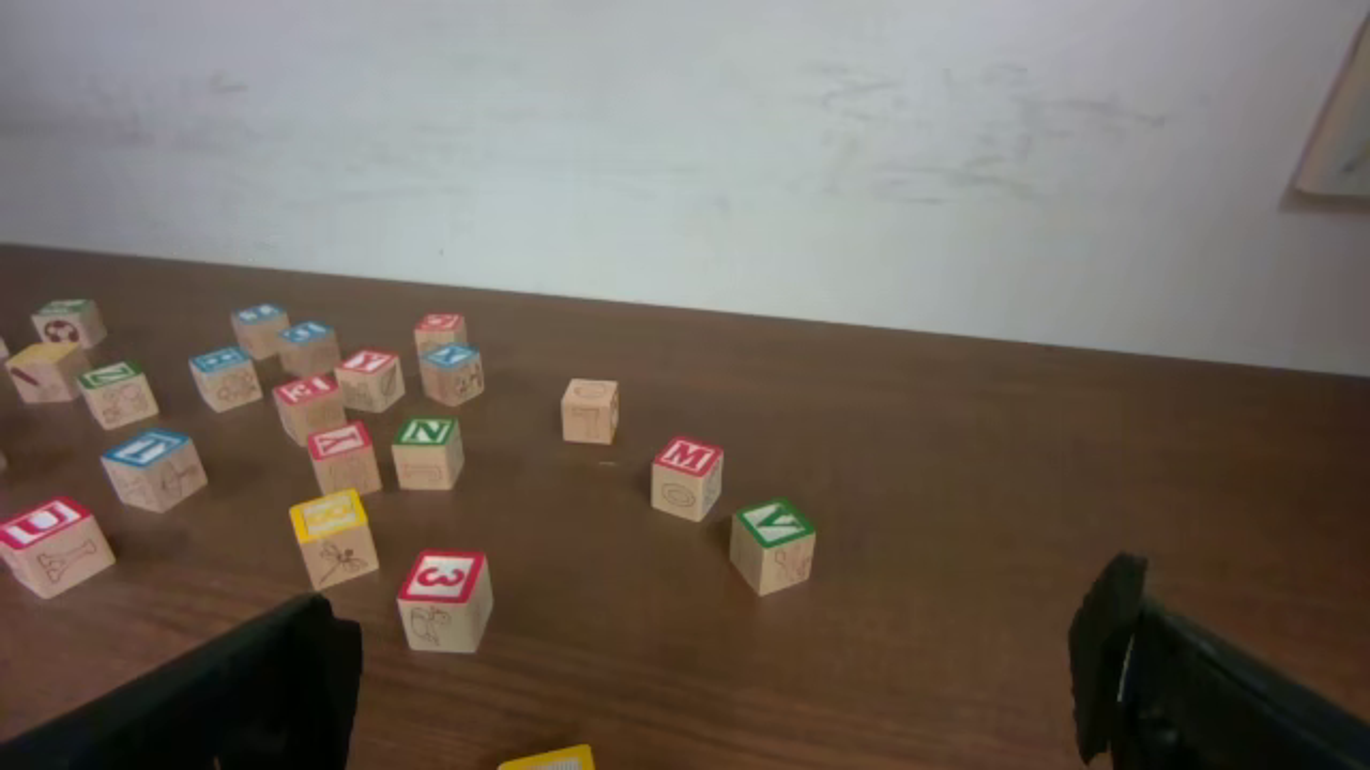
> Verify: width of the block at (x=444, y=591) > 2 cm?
yes
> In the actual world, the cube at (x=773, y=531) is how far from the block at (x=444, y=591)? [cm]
The distance from the cube at (x=773, y=531) to the block at (x=444, y=591) is 14.9 cm.
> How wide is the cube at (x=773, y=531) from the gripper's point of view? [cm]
The estimated width of the cube at (x=773, y=531) is 4.3 cm.
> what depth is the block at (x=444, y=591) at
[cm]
The block at (x=444, y=591) lies at roughly 29.0 cm from the camera.
